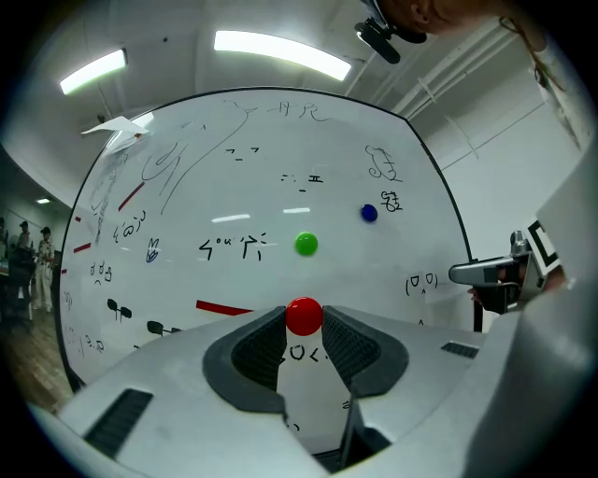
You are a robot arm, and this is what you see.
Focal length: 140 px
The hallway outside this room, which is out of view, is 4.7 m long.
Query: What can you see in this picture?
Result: I see a gripper in front of a large whiteboard covered in black doodles and writing, with round coloured magnets and red strips on it, and people at the edges of the view.
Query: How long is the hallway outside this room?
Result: The hallway is 4.7 m long.
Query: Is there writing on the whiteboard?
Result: Yes, there is.
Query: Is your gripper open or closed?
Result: My gripper is nearly closed, with its fingertips around a round red object.
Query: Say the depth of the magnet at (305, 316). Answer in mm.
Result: 109mm
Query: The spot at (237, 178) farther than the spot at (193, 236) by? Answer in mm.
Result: 33mm
